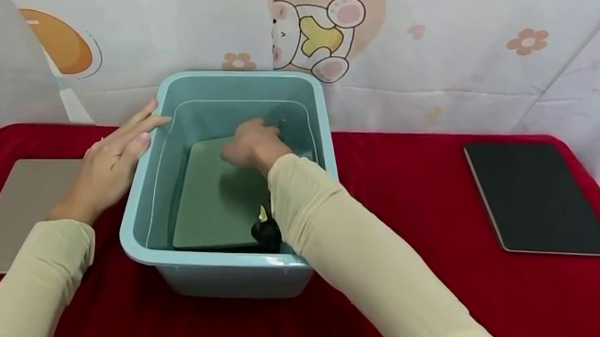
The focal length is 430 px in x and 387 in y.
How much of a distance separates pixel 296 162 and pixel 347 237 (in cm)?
9.5

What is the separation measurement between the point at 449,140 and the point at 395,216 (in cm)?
19.8

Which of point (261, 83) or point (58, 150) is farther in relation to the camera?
point (58, 150)

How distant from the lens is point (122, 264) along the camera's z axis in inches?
22.82

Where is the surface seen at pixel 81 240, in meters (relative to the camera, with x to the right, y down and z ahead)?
(-0.234, 0.087, 0.448)

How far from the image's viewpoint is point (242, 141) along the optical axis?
495mm

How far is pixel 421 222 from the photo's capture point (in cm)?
66.4

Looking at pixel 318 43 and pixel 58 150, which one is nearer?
pixel 318 43

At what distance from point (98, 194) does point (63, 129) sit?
0.347 m

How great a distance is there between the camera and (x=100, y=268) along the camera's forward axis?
0.578 metres

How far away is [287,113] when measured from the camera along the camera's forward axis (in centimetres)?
65.5

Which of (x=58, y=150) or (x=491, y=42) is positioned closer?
(x=491, y=42)

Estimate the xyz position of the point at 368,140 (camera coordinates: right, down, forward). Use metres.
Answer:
(0.118, -0.056, 0.762)

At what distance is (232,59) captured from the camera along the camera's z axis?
0.599 meters

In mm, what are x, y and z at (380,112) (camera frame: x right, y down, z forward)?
(133, -105, 732)

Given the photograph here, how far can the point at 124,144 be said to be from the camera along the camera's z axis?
1.609ft

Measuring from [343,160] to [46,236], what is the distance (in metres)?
0.465

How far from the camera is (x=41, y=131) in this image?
2.365 ft

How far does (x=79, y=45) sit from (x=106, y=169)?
233 mm

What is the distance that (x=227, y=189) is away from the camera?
24.36 inches

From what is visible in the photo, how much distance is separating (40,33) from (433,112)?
0.623 m
